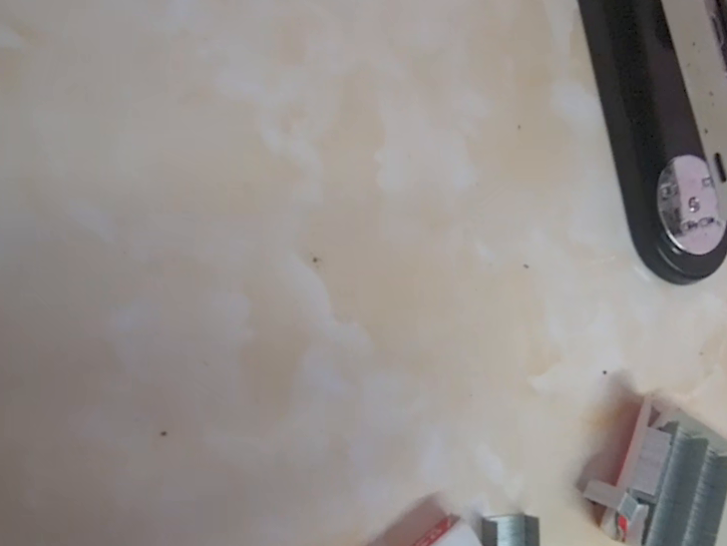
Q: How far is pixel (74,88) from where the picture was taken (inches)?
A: Approximately 6.2 in.
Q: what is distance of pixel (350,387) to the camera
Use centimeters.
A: Approximately 16.0 cm.
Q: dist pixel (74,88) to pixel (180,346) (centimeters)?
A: Approximately 5.2 cm.
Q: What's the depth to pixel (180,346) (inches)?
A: Approximately 6.0 in.
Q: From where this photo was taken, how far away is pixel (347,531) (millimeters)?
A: Approximately 154 mm.
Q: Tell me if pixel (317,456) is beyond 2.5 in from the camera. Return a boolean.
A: True
